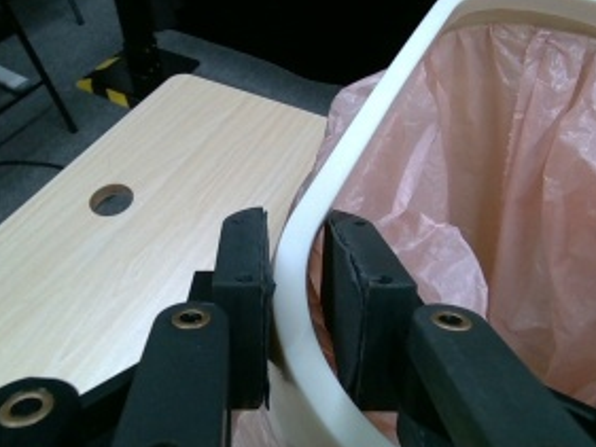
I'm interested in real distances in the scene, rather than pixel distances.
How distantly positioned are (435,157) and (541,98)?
47 millimetres

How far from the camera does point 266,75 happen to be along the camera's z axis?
5.506 ft

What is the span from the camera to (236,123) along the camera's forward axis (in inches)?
23.55

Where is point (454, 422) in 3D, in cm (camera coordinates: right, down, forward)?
(1.9, 2.4, 5.8)

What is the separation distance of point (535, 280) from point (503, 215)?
0.028 meters

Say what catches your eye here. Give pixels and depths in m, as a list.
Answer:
- bag (550, 164): 0.168 m

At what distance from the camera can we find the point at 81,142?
1.480 m

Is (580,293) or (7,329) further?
(7,329)

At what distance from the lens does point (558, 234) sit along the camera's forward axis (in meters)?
0.174

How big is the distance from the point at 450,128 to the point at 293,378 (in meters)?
0.136

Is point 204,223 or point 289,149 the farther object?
point 289,149

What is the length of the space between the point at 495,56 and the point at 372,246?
0.393 ft

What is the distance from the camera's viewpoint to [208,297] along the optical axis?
0.272 ft

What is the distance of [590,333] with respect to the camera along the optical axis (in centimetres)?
17.2

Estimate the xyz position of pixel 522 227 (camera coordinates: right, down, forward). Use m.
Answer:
(0.086, 0.002, 0.186)

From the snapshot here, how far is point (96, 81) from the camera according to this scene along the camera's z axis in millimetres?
1652

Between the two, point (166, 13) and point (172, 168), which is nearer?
point (172, 168)

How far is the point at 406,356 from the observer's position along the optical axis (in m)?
0.074
